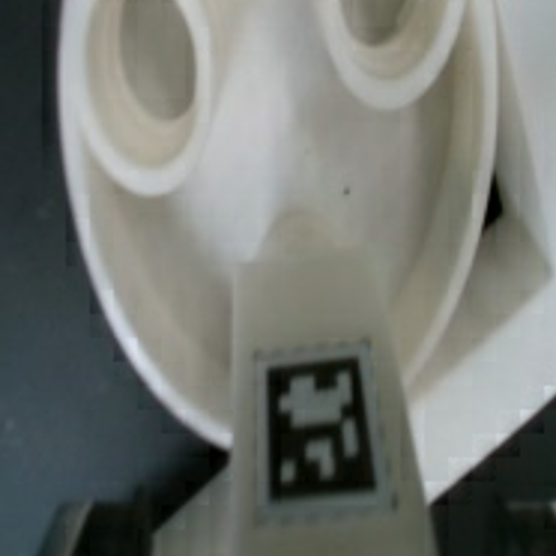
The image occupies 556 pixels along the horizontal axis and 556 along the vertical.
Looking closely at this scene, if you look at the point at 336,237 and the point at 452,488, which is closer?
the point at 336,237

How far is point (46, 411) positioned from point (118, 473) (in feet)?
0.09

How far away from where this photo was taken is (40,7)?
0.427 ft

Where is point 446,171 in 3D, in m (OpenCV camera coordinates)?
(0.049, -0.017, 0.136)

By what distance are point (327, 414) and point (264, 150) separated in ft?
0.18

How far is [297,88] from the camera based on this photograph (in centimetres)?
13.5

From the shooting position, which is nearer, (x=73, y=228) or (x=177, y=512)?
(x=73, y=228)

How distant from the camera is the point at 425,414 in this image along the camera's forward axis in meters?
0.14

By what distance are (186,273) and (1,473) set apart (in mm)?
79

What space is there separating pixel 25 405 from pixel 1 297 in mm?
22

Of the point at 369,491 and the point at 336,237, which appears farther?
the point at 336,237

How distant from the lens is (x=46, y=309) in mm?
150

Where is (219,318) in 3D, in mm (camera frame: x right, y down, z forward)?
(-18, 7, 148)

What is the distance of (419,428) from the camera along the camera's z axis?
0.14 meters

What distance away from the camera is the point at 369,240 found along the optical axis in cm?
14.6

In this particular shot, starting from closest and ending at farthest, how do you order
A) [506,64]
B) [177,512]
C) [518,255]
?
[506,64]
[518,255]
[177,512]

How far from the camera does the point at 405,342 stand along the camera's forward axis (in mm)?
141

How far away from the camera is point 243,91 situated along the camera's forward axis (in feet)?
0.44

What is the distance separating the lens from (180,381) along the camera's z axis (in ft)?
0.44

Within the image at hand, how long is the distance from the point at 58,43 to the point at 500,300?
132 mm

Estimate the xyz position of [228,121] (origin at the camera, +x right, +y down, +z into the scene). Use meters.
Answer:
(-0.014, -0.026, 0.137)

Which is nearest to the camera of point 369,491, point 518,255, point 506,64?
point 369,491

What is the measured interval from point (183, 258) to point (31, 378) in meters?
0.06
